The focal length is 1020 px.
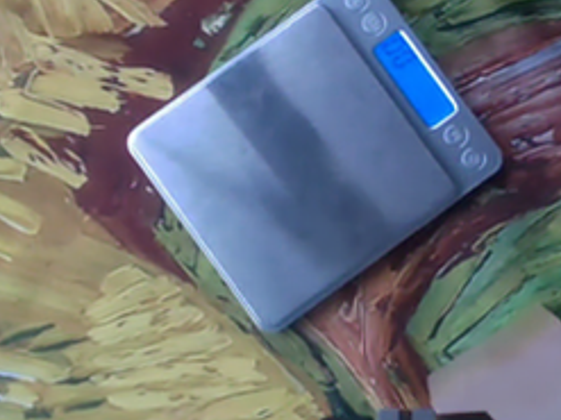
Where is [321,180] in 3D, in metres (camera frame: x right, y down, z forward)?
(0.017, -0.012, 0.431)

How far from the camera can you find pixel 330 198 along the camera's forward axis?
43.1cm

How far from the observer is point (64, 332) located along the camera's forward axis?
1.494 ft

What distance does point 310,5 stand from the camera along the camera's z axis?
43.1 cm

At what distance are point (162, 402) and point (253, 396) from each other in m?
0.038

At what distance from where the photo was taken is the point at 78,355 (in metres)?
0.455

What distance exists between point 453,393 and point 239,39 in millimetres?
176

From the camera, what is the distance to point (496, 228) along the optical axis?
432mm

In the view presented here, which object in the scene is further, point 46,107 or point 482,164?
point 46,107

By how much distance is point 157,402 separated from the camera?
1.479 ft

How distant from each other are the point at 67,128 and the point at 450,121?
0.538ft

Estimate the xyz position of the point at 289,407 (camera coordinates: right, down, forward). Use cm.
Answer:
(0.4, 8.3, 44.5)

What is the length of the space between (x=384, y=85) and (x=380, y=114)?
0.014 m

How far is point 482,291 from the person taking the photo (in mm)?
434

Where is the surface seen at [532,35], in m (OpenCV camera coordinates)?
(0.107, -0.075, 0.427)

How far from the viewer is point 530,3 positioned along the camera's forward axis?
0.429m

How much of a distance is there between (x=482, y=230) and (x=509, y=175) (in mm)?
26

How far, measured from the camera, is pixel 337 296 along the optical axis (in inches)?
17.45

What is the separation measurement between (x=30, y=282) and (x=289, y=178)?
11.9 centimetres
